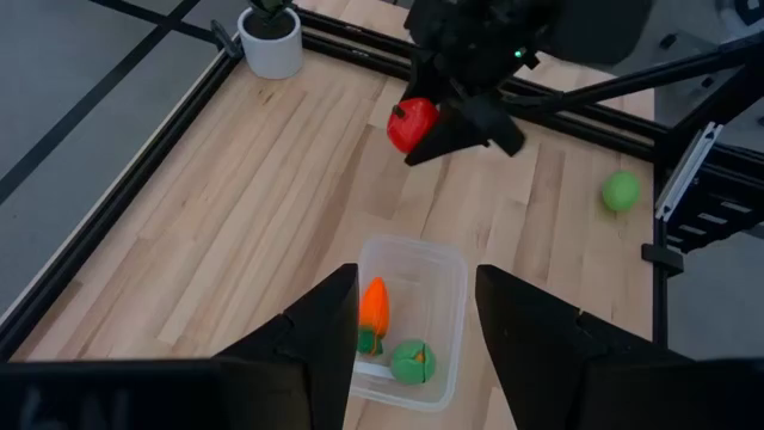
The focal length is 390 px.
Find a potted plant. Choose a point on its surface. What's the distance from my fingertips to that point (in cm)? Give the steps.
Where the fingertips would meet: pixel (420, 286), depth: about 11.0 cm
Potted plant: pixel (269, 22), depth: about 59.4 cm
Ahead = object depth - fingertip depth = 59.4 - 11.0 = 48.4 cm
Right of the fingertips: about -18.9 cm
Down from the fingertips: about -32.3 cm
Distance = sqrt(ahead^2 + right^2 + down^2) = sqrt(48.4^2 + (-18.9)^2 + (-32.3)^2) = 61.2 cm
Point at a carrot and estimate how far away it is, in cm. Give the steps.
Pixel: (375, 305)
Edges: (374, 278), (374, 333)
Size in pixels = 333 - 278 = 55 px
Physical size: about 6.3 cm
Depth = focal length * physical size / size in pixels = 390 * 6.3 / 55 = 44.7 cm
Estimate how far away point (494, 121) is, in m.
0.307
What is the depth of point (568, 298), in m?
0.527
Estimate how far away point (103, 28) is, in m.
1.831
